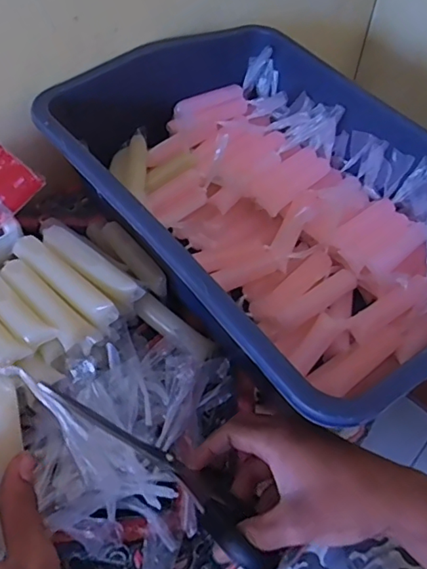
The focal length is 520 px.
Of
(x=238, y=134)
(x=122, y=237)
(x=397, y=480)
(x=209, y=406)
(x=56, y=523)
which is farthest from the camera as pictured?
(x=238, y=134)

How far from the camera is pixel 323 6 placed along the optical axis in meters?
1.04

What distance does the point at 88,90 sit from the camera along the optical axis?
1.942ft

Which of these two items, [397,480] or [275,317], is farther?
[275,317]

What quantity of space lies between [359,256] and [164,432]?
10.78 inches

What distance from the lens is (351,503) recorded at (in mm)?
357

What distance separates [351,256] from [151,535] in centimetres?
33.1

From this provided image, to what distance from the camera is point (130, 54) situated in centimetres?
62.5

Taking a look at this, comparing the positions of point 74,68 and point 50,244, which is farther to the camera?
point 74,68

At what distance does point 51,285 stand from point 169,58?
331mm

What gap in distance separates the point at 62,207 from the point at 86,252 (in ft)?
0.55

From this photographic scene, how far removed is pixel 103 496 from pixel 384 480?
0.23m

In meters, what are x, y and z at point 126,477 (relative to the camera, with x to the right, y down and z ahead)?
(-0.073, 0.161, 0.468)

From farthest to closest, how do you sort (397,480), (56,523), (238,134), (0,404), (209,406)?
(238,134)
(209,406)
(56,523)
(397,480)
(0,404)

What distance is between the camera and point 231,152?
2.162ft

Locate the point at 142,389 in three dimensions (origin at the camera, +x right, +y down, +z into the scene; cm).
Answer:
(-6.4, 9.5, 50.1)

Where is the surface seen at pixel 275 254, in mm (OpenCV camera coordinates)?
(70, -35, 583)

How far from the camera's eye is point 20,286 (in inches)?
19.59

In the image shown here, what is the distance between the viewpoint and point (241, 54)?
2.278ft

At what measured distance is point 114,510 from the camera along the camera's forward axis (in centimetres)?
45.7

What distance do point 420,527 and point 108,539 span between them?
240mm

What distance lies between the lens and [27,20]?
1.710ft

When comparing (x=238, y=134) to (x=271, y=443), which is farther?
(x=238, y=134)
